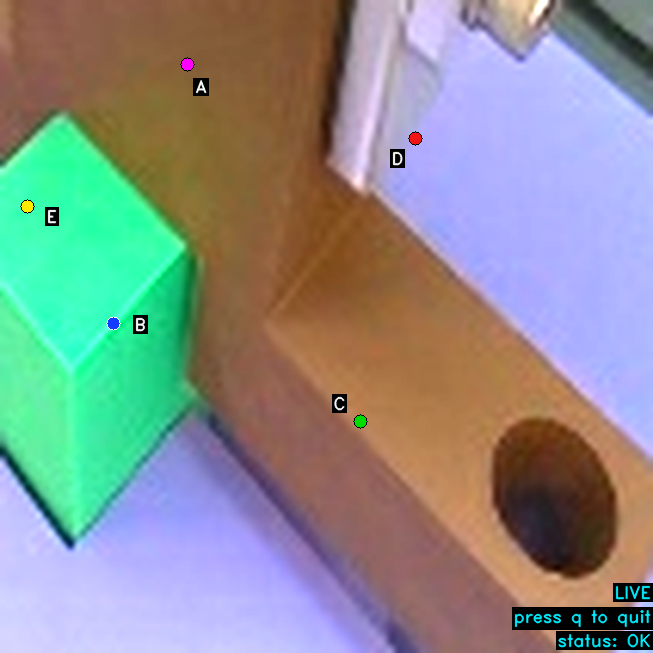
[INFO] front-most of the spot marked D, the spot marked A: spot marked A
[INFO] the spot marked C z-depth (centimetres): 15
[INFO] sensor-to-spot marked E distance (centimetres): 15
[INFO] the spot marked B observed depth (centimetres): 15
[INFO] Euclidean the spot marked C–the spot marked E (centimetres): 6
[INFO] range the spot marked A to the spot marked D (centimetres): 12
